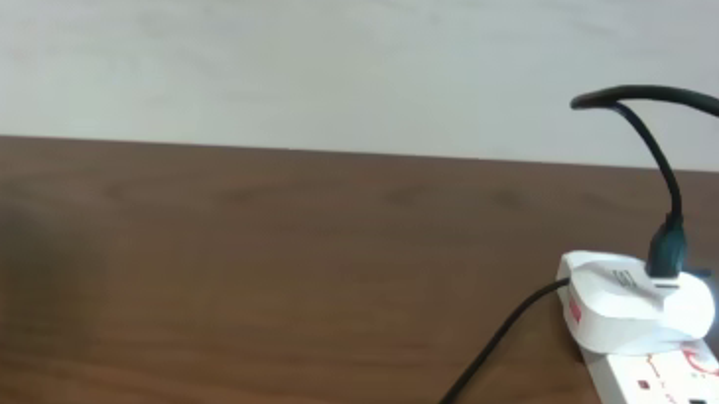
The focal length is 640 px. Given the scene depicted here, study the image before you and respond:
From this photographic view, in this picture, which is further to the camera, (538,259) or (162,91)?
(162,91)

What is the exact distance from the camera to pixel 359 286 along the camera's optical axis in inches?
16.50

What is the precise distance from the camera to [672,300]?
0.336m

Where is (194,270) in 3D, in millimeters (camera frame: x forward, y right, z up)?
(427, -112, -47)

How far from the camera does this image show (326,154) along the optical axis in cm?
60.6

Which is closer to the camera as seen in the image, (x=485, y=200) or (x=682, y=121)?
(x=485, y=200)

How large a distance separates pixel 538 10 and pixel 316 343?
349mm

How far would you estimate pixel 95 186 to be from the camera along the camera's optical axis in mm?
532

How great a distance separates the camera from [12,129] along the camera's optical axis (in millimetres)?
613

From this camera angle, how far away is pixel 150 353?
0.353 m

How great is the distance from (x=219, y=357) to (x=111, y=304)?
9.0 cm

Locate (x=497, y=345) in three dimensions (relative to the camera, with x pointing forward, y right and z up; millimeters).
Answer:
(370, 80, -84)

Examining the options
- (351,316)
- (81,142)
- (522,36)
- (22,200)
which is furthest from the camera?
(81,142)

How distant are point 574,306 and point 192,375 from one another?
213mm

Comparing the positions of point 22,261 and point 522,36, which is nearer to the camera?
point 22,261

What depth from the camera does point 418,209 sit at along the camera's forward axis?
0.515m

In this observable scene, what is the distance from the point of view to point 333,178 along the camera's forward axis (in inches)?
22.16

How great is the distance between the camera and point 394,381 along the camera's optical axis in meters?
0.340

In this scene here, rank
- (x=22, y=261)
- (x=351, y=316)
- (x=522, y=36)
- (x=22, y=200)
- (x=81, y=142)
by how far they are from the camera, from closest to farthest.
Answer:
1. (x=351, y=316)
2. (x=22, y=261)
3. (x=22, y=200)
4. (x=522, y=36)
5. (x=81, y=142)

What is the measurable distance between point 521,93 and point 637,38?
0.104 meters

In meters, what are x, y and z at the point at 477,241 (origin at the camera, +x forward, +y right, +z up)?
(0.474, 0.087, -0.030)

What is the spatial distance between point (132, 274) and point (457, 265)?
221 millimetres

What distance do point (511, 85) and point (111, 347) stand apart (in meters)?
0.398
